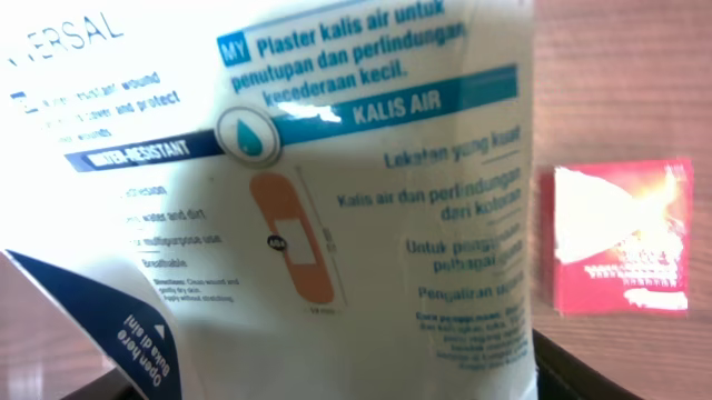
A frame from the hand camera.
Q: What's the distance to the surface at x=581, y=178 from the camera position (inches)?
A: around 9.1 in
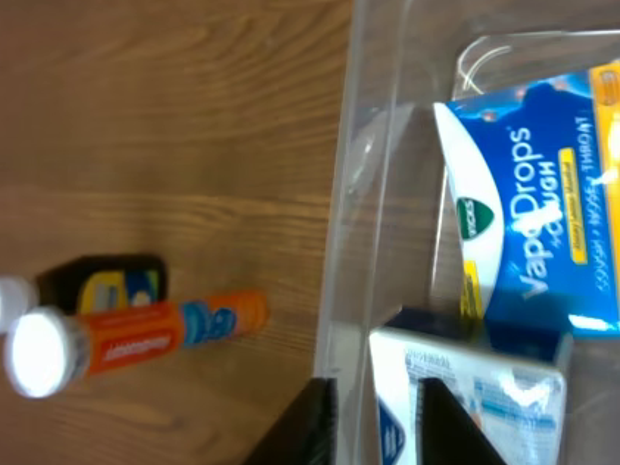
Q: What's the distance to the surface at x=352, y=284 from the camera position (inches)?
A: around 11.3 in
